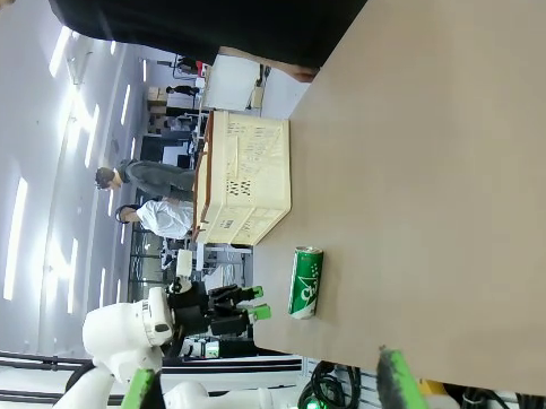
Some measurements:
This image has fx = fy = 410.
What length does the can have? 14.5 centimeters
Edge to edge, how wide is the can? 5.2 centimeters
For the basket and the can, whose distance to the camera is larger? the basket
